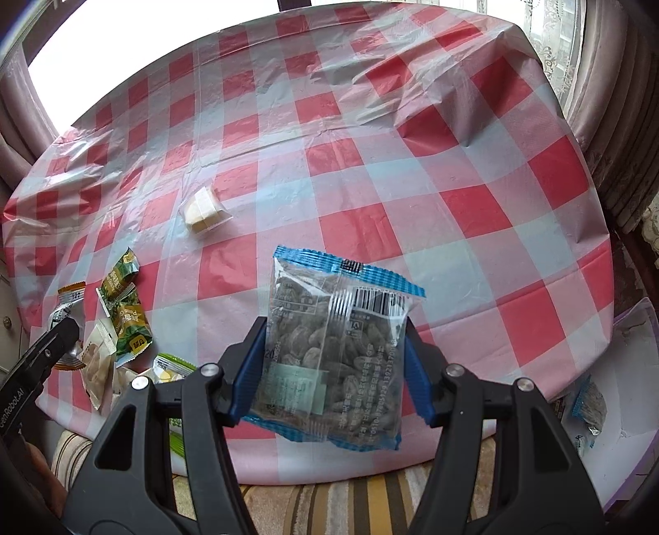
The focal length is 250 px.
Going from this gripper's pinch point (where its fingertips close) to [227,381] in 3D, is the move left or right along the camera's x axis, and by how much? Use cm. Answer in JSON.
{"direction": "left", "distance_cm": 3.6}

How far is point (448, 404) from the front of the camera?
0.209 feet

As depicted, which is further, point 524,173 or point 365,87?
point 365,87

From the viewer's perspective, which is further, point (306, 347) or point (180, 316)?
point (180, 316)

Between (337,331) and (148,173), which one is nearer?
(337,331)

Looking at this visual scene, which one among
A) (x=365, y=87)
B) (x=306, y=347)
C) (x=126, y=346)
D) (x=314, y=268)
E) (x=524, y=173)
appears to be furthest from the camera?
(x=365, y=87)

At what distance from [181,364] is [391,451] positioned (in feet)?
0.482

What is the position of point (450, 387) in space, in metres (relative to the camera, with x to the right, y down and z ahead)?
(0.038, 0.043, 0.069)

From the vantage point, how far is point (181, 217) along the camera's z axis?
0.796 ft

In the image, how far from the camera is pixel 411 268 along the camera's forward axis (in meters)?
0.179

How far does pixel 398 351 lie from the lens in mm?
98

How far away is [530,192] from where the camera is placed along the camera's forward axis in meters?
0.188

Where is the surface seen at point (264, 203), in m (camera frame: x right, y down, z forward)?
(-0.066, -0.050, 0.233)

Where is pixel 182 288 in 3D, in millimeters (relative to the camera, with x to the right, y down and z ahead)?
(-133, 29, 194)

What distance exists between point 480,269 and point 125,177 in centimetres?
53.2

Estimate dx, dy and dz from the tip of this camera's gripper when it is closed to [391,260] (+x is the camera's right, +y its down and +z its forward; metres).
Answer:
(0.042, -0.033, 0.055)

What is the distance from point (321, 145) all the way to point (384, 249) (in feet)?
0.503

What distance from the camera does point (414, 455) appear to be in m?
0.111

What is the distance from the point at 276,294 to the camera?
11.4cm

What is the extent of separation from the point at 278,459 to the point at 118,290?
0.718 feet

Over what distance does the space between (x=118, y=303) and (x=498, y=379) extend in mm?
311

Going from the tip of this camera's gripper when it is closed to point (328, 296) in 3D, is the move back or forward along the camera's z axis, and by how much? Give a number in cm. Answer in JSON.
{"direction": "back", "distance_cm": 2.0}

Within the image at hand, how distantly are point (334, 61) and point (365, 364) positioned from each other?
0.406 metres

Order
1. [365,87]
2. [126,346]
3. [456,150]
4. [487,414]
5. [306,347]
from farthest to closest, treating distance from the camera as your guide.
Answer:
[365,87], [456,150], [126,346], [306,347], [487,414]

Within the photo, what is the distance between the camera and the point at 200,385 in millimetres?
65

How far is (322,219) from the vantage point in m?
0.214

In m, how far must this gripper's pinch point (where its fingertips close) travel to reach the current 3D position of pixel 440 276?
0.091
